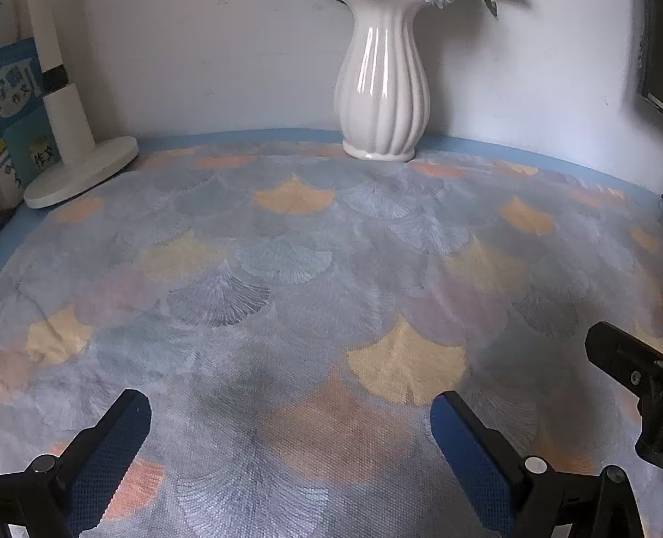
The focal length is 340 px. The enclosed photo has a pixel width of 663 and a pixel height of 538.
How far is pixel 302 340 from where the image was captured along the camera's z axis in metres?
0.153

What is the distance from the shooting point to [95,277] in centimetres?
17.6

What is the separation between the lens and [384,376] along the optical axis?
0.141 m

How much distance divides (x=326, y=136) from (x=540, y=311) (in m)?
0.286

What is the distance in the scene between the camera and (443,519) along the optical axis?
0.094 metres

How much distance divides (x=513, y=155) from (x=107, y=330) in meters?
0.465

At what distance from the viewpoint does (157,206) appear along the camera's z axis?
0.237 metres

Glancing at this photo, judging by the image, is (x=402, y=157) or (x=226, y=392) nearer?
(x=226, y=392)

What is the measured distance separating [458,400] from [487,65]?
41.0 cm

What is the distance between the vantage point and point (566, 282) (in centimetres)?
19.4

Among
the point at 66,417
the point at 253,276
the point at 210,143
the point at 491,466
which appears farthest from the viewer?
the point at 210,143

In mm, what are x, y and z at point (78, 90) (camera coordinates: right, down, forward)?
(-329, -256, 310)

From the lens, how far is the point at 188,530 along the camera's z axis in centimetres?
8.4

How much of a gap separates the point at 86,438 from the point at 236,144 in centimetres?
33.1

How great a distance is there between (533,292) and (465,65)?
0.998ft

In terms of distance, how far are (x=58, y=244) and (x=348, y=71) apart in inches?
11.28

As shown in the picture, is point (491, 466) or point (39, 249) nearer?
point (491, 466)

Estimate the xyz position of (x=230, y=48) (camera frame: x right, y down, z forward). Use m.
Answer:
(-0.106, -0.260, 0.315)

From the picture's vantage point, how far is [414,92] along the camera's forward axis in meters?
0.261

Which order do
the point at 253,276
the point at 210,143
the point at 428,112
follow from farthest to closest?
the point at 210,143
the point at 428,112
the point at 253,276

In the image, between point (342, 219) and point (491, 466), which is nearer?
point (491, 466)

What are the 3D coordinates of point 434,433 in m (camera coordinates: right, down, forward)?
(0.037, 0.055, 0.101)

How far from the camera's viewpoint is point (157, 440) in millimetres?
109
